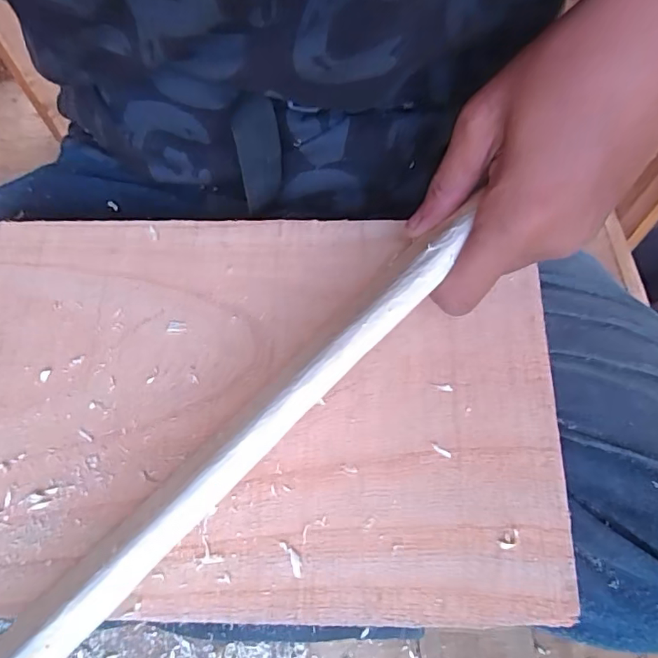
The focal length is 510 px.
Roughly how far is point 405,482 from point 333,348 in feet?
0.229

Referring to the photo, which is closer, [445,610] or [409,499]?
[445,610]

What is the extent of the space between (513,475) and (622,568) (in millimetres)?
64

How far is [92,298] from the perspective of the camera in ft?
0.905

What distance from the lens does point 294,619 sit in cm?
19.2

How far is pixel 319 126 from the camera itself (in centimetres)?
30.6

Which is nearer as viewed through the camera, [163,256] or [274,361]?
[274,361]

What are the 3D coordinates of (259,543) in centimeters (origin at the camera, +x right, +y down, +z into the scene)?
(-3.0, 9.4, 20.8)

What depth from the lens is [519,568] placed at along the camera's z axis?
0.196 metres

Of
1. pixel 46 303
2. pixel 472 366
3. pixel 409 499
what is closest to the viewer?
pixel 409 499

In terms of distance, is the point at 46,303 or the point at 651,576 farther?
the point at 46,303

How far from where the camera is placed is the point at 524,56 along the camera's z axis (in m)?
0.212

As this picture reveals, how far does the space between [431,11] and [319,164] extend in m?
0.098

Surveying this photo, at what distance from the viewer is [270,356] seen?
0.831 feet

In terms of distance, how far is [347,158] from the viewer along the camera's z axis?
31.9cm

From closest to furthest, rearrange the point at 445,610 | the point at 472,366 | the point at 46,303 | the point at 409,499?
1. the point at 445,610
2. the point at 409,499
3. the point at 472,366
4. the point at 46,303

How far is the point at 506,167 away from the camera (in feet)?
0.679

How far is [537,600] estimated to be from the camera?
7.47 inches

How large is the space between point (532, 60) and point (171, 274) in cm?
19.0

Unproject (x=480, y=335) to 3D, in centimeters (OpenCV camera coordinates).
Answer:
(7.5, 0.6, 25.2)

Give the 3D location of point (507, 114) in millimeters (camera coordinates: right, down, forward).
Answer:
(69, -80, 210)

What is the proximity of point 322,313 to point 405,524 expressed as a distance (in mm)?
114

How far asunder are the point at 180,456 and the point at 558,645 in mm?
342
